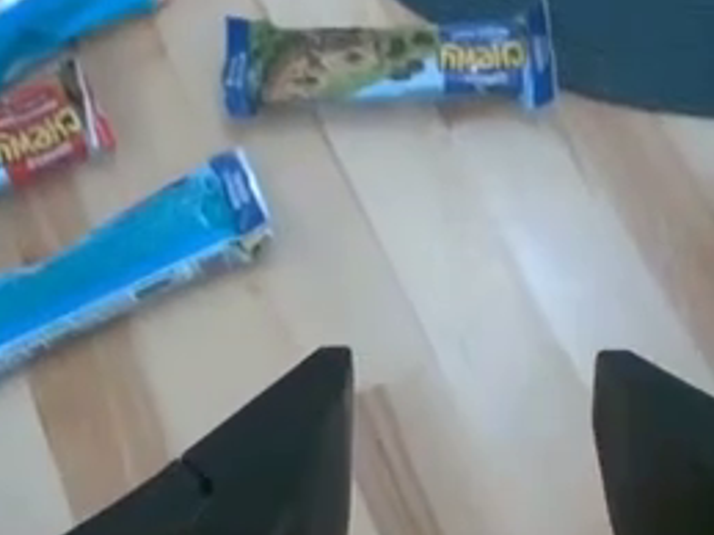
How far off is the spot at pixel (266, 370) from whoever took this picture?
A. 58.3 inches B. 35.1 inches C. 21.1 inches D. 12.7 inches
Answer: D.
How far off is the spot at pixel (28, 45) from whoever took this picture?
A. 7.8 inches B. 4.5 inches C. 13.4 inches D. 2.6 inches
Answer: C.
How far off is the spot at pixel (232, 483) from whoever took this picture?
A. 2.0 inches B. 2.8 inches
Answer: B.
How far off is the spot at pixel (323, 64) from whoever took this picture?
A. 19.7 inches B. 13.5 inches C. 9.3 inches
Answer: B.
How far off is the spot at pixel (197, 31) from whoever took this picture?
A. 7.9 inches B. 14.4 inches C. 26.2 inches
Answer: B.
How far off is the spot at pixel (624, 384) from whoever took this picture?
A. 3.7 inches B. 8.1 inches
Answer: A.
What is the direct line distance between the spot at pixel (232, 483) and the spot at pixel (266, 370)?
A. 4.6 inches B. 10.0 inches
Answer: B.
